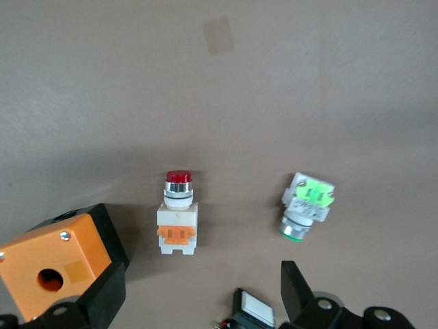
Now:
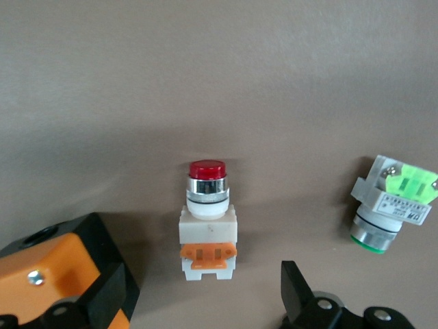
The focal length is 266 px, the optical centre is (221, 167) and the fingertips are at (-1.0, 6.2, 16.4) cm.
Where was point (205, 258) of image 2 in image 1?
[174, 236]
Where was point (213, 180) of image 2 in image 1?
[181, 183]
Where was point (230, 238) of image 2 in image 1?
[191, 223]
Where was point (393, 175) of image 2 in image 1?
[301, 186]
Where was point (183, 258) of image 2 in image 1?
[159, 236]
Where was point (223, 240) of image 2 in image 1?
[186, 224]
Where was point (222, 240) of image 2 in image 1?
[185, 224]
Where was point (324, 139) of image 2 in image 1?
[262, 160]
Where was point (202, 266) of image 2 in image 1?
[172, 242]
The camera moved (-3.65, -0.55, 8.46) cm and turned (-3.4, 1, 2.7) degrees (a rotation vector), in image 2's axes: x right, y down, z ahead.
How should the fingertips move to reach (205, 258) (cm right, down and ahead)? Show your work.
In image 1: (174, 236)
Lens distortion: small
With the camera's turn undone = (174, 236) rotated by (3.4, -1, -2.7) degrees = (173, 222)
Shift in y = 222 - 258 = -36 px
Pixels from centre = 222 - 167 = 55 px
Depth = (focal length * move down - pixels from centre * move ahead) / shift = (266 * (-0.55) - 55 * 8.46) / (-36) = (-146.3 - 465.3) / (-36) = -611.6 / (-36) = 17.0 cm
Right of the camera = (x - centre x) * depth / focal length = (205 - 221) * 17.0 / 266 = -1.0 cm
Down from the camera = (y - centre y) * depth / focal length = (258 - 167) * 17.0 / 266 = 5.8 cm
From the fingertips = (right, down, depth) - fingertips = (-1.0, 5.8, 17.0) - (-1.0, 6.2, 16.4) = (0.0, -0.4, 0.6) cm
Between the fingers? maybe
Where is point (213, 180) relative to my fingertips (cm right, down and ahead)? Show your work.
In image 1: (181, 183)
Lens distortion: small
With the camera's turn undone = (181, 183) rotated by (3.4, -1, -2.7) degrees = (177, 169)
Shift in x = 177 - 213 = -36 px
Pixels from centre = 177 - 221 = -44 px
Depth = (focal length * move right - pixels from centre * move ahead) / shift = (266 * (-3.65) - (-44) * 8.46) / (-36) = (-970.9 - (-372.24)) / (-36) = -598.66 / (-36) = 16.6 cm
Right of the camera = (x - centre x) * depth / focal length = (213 - 221) * 16.6 / 266 = -0.5 cm
Down from the camera = (y - centre y) * depth / focal length = (180 - 167) * 16.6 / 266 = 0.8 cm
From the fingertips = (right, down, depth) - fingertips = (-0.5, 0.8, 16.6) - (-1.0, 6.2, 16.4) = (0.5, -5.4, 0.2) cm
Between the fingers? no
